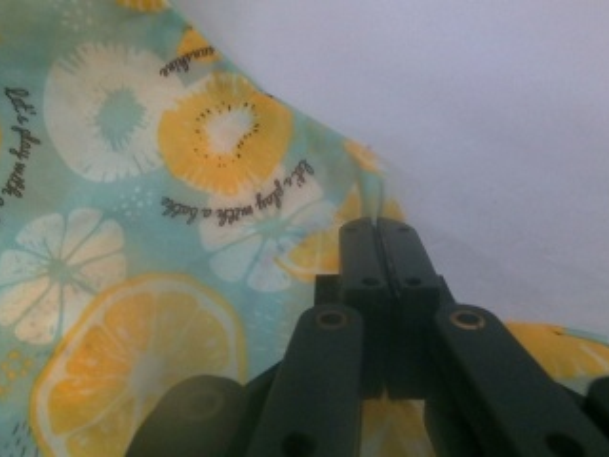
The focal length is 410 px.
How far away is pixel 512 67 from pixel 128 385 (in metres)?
0.152

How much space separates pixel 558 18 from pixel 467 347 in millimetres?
146

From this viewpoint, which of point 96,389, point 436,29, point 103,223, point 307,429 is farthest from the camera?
point 436,29

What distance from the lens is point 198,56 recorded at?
0.143 m

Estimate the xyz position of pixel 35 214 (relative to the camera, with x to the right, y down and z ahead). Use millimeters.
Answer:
(-71, -4, 115)

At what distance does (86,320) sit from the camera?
0.100 meters

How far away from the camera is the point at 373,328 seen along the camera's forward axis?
0.260ft

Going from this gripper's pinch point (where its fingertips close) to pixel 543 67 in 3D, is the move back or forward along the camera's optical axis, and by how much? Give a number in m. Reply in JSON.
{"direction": "forward", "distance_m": 0.027}

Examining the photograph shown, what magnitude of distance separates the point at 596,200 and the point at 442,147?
4.7cm

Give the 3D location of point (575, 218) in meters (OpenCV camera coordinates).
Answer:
(0.077, -0.003, 0.112)

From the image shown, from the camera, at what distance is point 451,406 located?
67mm

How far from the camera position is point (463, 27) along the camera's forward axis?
15.2 cm

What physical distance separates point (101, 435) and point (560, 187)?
133mm

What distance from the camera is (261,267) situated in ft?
0.363

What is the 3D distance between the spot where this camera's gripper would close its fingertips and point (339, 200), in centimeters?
1.9

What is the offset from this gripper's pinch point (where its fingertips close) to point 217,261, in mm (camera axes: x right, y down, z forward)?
(-40, 0, 1)

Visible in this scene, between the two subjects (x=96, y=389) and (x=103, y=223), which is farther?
(x=103, y=223)

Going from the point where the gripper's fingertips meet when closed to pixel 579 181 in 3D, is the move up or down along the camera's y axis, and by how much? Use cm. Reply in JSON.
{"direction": "up", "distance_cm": 2.2}

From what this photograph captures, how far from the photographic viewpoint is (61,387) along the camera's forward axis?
94 mm

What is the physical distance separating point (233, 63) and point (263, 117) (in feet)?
0.091

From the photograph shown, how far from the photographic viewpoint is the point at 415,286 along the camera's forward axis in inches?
3.02

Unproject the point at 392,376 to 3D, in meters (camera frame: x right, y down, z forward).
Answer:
(0.018, 0.029, 0.080)

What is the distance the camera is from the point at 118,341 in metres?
0.098

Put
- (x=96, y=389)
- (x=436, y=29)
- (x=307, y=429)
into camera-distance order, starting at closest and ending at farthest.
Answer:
1. (x=307, y=429)
2. (x=96, y=389)
3. (x=436, y=29)

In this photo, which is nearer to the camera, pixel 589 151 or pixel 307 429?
pixel 307 429

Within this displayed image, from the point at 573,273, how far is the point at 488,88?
0.069 m

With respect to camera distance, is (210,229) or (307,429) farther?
(210,229)
